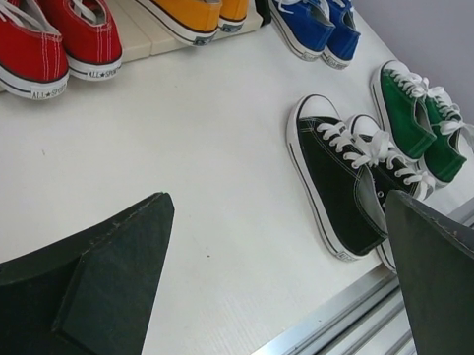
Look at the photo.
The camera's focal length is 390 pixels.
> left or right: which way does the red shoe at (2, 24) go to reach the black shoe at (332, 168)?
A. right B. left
A
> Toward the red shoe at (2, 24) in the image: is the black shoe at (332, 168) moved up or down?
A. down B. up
B
